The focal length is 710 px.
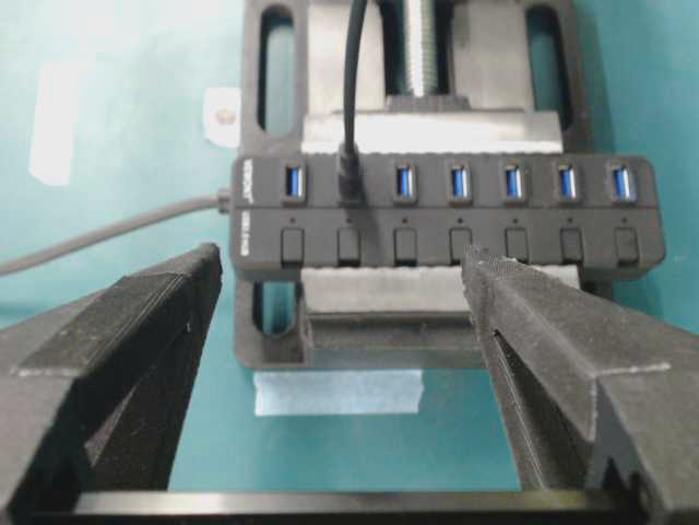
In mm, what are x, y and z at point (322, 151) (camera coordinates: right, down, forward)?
(-9, -45, 271)

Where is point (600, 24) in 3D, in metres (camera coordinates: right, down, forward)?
(0.127, -0.123, 0.355)

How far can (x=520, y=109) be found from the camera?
0.925 feet

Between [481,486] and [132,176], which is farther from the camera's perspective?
[132,176]

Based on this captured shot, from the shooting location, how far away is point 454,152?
271 mm

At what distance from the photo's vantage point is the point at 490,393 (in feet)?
0.984

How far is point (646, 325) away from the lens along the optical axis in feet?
0.327

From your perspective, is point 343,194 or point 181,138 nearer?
point 343,194

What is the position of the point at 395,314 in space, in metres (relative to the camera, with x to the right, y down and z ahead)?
(0.018, 0.015, 0.253)

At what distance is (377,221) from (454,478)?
11.2 cm

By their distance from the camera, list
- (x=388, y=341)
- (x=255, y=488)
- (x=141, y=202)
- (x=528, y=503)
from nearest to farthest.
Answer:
(x=528, y=503), (x=388, y=341), (x=255, y=488), (x=141, y=202)

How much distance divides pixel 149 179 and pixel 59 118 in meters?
0.054

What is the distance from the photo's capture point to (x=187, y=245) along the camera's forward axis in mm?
314

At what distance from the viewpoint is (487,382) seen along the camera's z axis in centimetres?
30.1

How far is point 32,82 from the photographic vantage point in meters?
0.337

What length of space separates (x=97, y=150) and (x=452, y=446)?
20.7 cm

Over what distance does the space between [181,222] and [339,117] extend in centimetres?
9.0

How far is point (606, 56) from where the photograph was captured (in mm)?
350

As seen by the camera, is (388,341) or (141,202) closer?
(388,341)

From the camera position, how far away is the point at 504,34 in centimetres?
31.7

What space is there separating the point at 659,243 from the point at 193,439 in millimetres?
197

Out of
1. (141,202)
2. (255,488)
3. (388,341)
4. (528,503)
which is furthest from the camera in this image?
(141,202)
